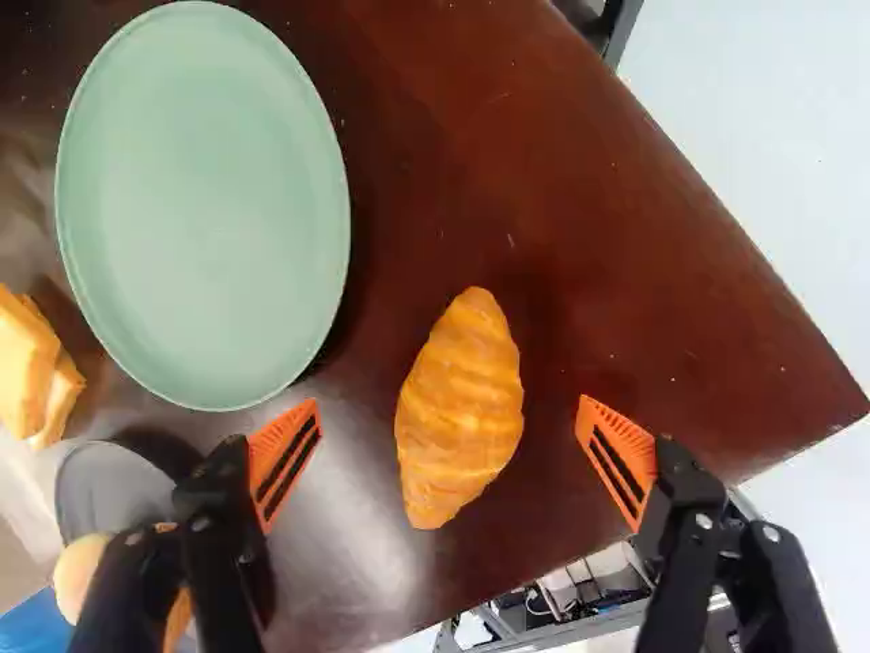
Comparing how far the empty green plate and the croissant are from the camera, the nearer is the croissant.
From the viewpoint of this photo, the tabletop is 16.3 cm away.
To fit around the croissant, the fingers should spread 6.6 cm.
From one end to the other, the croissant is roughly 11.8 cm.
